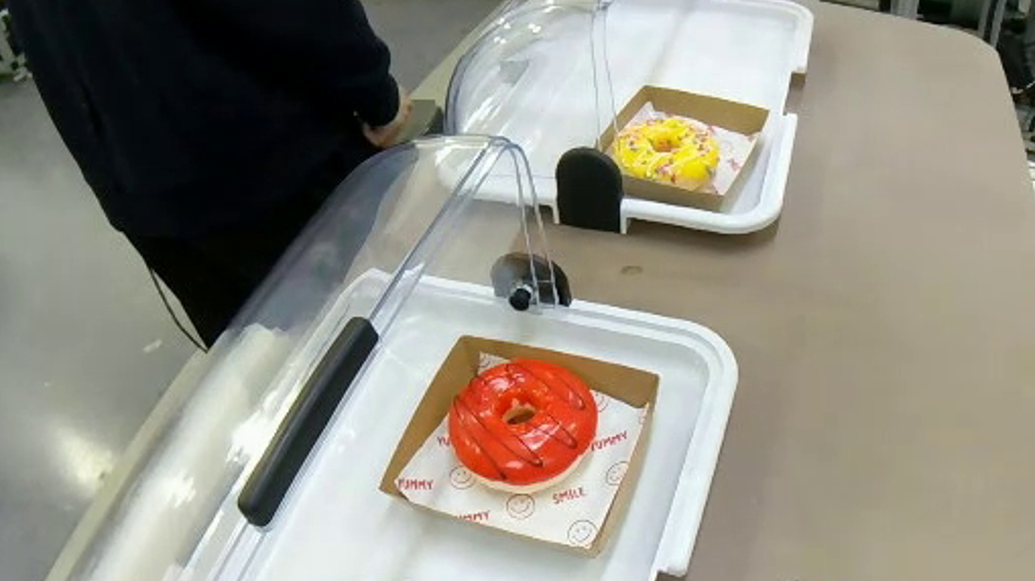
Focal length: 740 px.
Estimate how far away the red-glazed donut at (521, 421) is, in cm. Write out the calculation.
True size: about 9.1 cm
Opposite edges: (450, 423), (596, 423)
Apparent size = 596 - 450 = 146 px
Distance from the camera = focal length * true size / apparent size = 740 * 9.1 / 146 = 46.1 cm
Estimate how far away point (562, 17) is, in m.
0.50
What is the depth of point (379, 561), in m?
0.44
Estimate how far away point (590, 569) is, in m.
0.42
